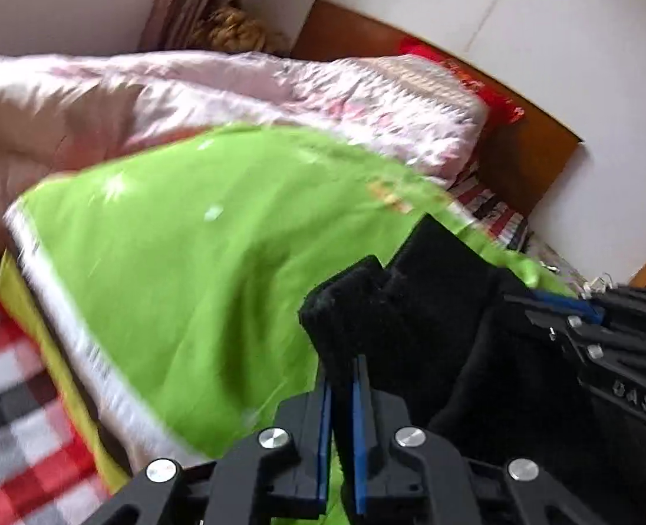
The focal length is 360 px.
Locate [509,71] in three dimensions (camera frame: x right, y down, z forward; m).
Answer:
(0.796, -0.853, 1.287)

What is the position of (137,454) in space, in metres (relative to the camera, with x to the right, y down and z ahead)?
(-0.108, 0.107, 0.167)

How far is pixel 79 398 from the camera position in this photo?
0.223 meters

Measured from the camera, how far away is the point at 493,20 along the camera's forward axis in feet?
4.046

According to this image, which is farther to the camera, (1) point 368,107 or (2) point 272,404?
(1) point 368,107

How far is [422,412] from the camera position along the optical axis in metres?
0.152

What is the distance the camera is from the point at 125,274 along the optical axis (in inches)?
8.75

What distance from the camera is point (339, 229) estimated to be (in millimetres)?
299

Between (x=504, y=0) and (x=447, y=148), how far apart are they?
3.105ft

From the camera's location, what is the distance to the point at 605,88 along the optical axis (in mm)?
1066

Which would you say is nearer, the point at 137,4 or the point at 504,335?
the point at 504,335

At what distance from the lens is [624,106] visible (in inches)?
41.02

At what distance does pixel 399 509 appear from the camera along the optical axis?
62mm

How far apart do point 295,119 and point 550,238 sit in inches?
51.96

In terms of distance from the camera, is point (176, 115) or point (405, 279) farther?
point (176, 115)

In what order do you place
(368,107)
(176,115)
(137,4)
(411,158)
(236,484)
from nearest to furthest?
(236,484), (176,115), (411,158), (368,107), (137,4)

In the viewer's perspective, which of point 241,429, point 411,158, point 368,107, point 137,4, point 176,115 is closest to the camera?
point 241,429

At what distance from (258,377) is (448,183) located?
967 mm

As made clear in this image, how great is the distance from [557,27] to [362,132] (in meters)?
1.113

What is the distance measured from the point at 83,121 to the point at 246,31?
54.55 inches

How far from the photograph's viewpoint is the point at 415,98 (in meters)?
1.145

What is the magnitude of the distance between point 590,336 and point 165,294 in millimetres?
239

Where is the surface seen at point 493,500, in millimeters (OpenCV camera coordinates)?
(35, 49, 58)
